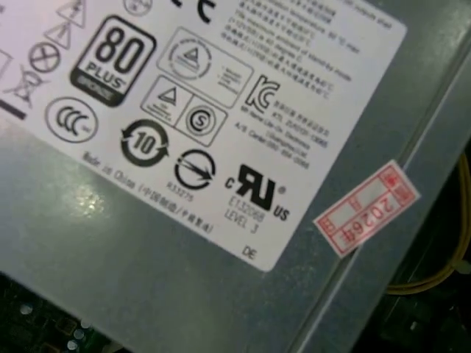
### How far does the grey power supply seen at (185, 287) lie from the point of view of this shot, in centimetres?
4.2 centimeters

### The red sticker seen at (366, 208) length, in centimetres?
1.5 centimeters

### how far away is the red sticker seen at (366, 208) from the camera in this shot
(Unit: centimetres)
4.2 centimeters

